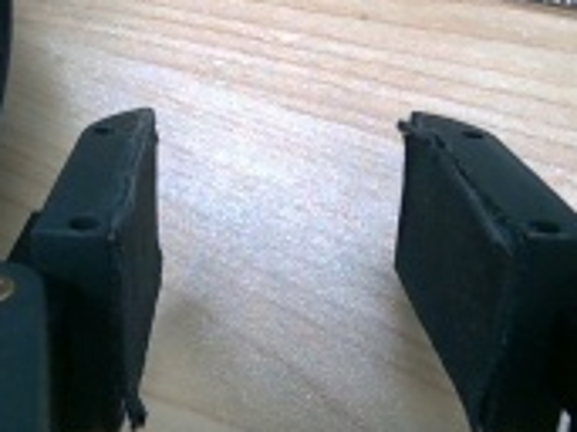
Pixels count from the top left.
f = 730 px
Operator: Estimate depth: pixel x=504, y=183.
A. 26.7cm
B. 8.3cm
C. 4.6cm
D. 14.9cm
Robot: B
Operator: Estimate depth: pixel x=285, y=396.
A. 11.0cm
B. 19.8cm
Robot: A
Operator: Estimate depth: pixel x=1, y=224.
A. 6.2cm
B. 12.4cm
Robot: B
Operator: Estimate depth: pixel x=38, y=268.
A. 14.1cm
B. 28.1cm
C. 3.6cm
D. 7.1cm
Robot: D
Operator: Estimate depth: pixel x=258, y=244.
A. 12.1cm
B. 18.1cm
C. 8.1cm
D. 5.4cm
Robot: A
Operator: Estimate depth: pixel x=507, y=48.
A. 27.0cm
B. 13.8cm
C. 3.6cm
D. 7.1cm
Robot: B
